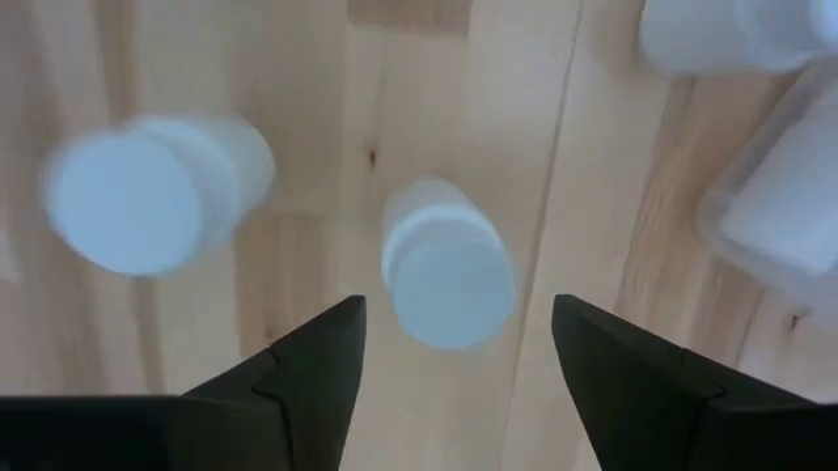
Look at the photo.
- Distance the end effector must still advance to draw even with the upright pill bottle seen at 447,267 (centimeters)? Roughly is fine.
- Around 1 cm forward.
